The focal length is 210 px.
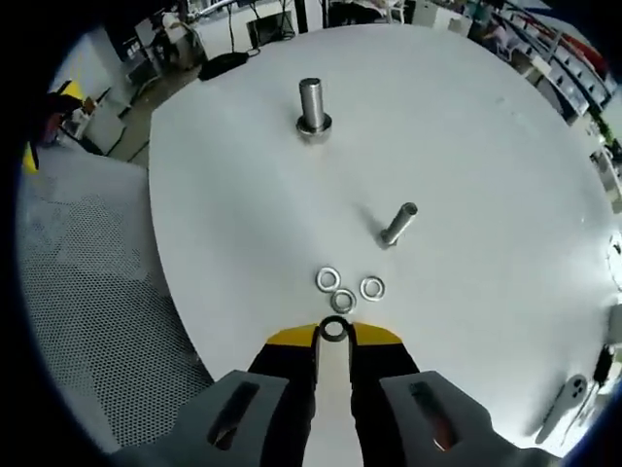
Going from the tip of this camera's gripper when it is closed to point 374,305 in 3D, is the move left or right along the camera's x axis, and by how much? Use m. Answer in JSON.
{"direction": "right", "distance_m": 0.025}

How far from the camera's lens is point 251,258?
0.527 feet

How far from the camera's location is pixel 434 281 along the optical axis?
0.481 feet

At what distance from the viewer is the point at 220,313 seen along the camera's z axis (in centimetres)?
14.7

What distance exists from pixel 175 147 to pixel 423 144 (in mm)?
322

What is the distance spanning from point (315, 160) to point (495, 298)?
21.8 cm

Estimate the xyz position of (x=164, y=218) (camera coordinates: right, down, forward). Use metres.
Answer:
(-0.183, -0.017, 0.180)

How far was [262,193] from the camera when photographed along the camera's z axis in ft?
0.587

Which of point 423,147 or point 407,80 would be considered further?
point 407,80

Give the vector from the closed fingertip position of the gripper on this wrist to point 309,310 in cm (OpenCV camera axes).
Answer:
(-2.4, 0.2, 1.8)

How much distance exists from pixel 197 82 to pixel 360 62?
0.336 meters

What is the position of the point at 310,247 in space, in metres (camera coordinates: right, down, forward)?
(-0.012, 0.011, 0.161)

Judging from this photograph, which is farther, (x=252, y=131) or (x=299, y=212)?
(x=252, y=131)

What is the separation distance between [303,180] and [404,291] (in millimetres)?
127

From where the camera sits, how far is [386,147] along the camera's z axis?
0.189 meters

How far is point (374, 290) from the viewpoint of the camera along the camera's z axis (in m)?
0.148

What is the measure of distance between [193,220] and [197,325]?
0.334ft

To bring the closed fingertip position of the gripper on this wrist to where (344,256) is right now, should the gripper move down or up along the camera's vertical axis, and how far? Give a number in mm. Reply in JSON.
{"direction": "up", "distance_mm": 38}

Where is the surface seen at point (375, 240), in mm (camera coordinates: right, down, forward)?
(39, 6, 160)

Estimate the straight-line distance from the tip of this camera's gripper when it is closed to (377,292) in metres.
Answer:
0.035

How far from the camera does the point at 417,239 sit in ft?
0.518

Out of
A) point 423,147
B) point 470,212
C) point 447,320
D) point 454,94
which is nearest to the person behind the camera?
point 447,320

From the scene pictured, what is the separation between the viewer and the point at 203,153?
0.668 feet

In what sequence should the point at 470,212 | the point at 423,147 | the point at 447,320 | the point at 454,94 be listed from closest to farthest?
1. the point at 447,320
2. the point at 470,212
3. the point at 423,147
4. the point at 454,94

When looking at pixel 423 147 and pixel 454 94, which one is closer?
pixel 423 147

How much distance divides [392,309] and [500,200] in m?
0.173

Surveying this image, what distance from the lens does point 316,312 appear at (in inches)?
5.71
